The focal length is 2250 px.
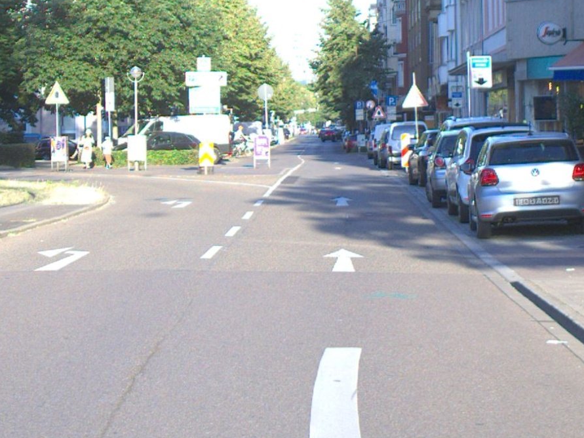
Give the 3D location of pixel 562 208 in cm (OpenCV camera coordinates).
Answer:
(371, -14, 3115)

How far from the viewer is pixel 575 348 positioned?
16084 mm

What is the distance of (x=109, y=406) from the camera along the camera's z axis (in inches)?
498

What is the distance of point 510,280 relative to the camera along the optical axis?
926 inches

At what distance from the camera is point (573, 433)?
11539 millimetres

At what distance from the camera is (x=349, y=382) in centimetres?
1379

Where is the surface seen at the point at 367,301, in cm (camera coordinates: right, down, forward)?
(68, 74, 2053)

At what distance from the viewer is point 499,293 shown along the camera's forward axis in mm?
21420

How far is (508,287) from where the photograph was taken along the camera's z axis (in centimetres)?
2250

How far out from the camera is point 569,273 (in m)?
24.1

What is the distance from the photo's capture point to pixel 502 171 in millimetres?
31491
